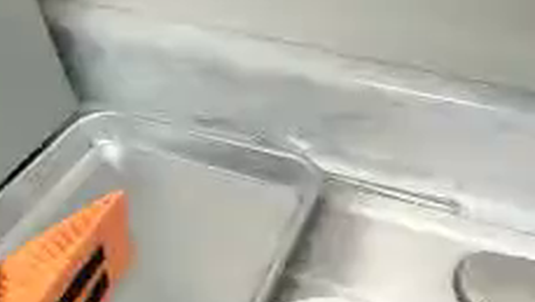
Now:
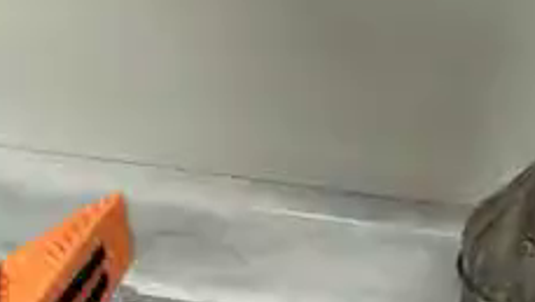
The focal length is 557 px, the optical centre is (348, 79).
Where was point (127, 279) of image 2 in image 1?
[314, 160]
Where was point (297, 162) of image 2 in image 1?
[493, 59]
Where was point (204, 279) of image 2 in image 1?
[384, 162]
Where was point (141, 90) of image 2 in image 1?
out of view
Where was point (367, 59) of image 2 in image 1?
out of view
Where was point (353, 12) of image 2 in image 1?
out of view
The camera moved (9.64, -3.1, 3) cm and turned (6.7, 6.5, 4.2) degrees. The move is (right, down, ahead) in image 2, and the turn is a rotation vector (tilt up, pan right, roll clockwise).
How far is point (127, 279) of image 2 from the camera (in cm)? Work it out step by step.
Match in image 1: (314, 160)
Lens distortion: small
Corrected for the turn = (314, 160) rotated by (-6.7, -6.5, -4.2) degrees = (257, 234)
Parallax in x = 257 - 127 = 130 px
Pixels from centre = 257 - 348 = -91 px
Depth = (focal length × move right - pixels from centre × move ahead) / parallax = (557 × 9.64 - (-91) × 3) / 130 = (5369.48 - (-273)) / 130 = 5642.48 / 130 = 43.4 cm
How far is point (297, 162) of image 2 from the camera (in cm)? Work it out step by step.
Match in image 1: (493, 59)
Lens distortion: small
Corrected for the turn = (493, 59) rotated by (-6.7, -6.5, -4.2) degrees = (428, 116)
Parallax in x = 428 - 297 = 131 px
Pixels from centre = 428 - 348 = 80 px
Depth = (focal length × move right - pixels from centre × move ahead) / parallax = (557 × 9.64 - 80 × 3) / 131 = (5369.48 - 240) / 131 = 5129.48 / 131 = 39.2 cm
